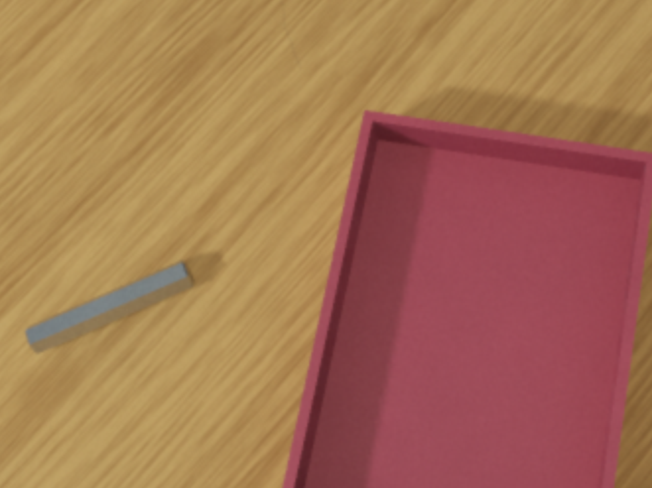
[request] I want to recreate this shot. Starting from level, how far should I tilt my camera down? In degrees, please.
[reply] 72
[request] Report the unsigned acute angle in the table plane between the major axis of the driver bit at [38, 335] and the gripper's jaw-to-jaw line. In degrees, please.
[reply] 23
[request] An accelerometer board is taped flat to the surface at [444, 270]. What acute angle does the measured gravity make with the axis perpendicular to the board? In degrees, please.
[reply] 0
